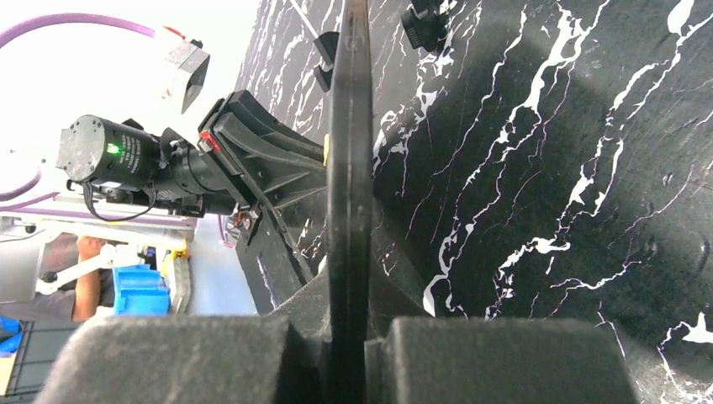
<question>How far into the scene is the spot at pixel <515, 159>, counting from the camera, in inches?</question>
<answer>9.7in</answer>
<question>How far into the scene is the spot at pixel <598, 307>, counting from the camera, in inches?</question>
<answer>7.7in</answer>
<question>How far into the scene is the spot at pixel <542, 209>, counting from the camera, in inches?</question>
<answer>8.9in</answer>
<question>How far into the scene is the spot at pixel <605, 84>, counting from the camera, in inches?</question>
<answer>8.1in</answer>
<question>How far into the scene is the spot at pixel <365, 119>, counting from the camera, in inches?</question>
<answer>2.6in</answer>
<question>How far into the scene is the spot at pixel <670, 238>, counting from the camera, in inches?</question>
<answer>6.9in</answer>
